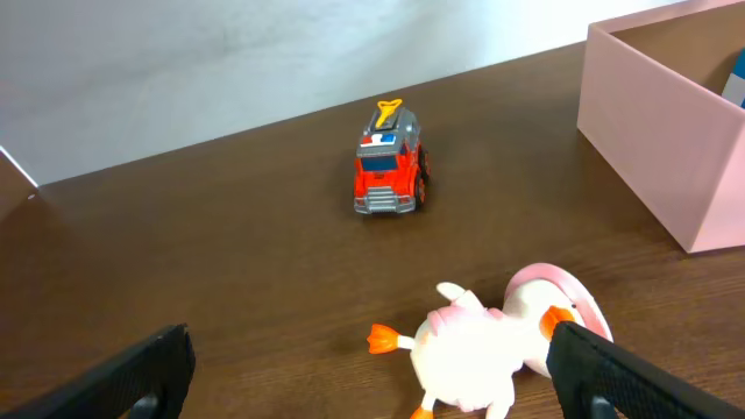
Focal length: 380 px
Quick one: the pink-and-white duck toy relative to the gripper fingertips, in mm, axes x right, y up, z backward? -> (51, -35, -96)
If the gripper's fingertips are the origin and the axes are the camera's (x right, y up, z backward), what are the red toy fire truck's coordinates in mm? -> (17, 63, -231)
